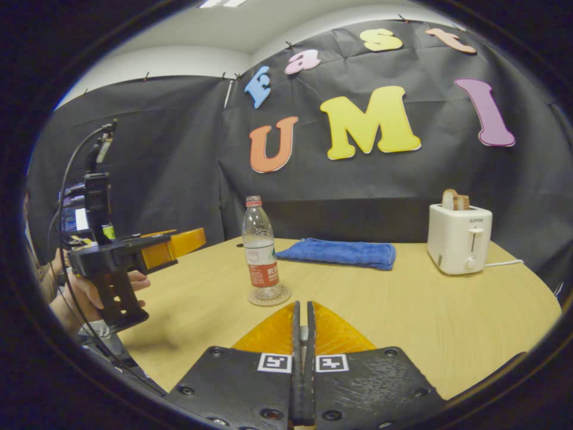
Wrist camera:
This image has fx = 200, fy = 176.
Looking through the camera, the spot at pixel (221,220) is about 119 centimeters away.
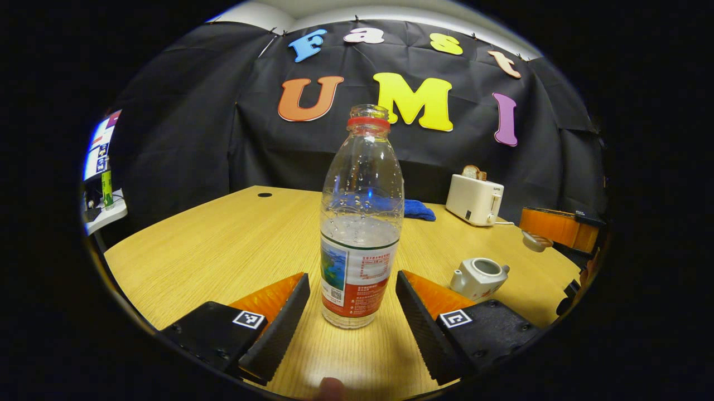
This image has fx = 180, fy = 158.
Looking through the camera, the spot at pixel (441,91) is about 53 centimeters away.
